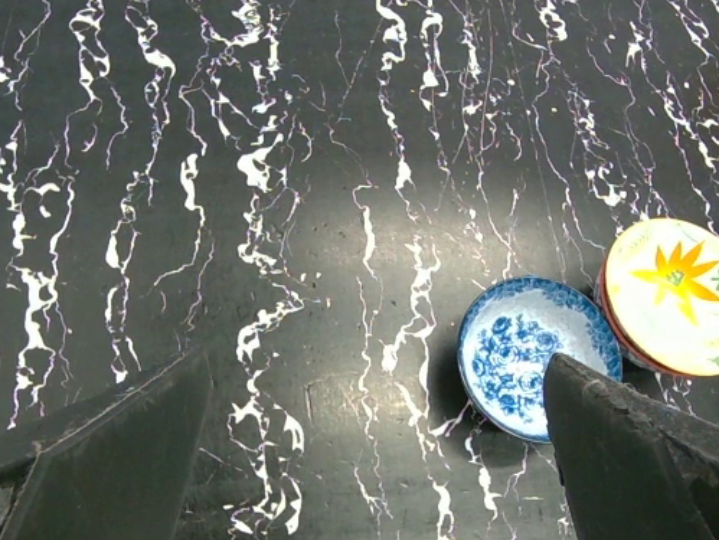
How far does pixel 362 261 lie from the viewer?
0.453 m

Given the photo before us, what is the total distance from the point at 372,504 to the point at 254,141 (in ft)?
1.001

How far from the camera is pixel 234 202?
0.462 meters

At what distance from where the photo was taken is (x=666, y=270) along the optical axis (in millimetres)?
441

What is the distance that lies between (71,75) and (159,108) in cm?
8.2

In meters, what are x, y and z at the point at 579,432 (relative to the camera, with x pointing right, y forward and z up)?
(0.048, 0.120, -0.036)

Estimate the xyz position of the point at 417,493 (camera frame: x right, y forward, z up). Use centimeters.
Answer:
(4.1, 38.9, -15.7)

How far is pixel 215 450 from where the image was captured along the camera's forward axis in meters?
0.388

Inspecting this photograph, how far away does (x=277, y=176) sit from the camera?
0.475m

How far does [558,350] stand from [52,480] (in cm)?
39.5

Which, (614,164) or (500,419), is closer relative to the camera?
(500,419)

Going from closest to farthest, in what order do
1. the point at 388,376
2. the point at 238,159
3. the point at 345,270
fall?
the point at 388,376 → the point at 345,270 → the point at 238,159

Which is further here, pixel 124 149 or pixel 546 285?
pixel 124 149

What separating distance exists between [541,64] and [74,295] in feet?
1.529

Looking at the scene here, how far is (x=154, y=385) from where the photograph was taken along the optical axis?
124mm

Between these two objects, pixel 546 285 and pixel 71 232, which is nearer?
pixel 546 285

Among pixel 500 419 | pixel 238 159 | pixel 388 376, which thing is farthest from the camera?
pixel 238 159

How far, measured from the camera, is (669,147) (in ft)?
1.732

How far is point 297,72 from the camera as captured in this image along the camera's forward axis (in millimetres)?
518

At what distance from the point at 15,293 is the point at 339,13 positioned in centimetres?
37.5

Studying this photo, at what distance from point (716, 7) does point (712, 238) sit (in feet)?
1.153

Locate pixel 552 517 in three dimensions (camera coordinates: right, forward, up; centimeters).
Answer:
(13.8, 39.1, -17.7)

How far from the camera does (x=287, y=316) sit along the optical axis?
430 mm
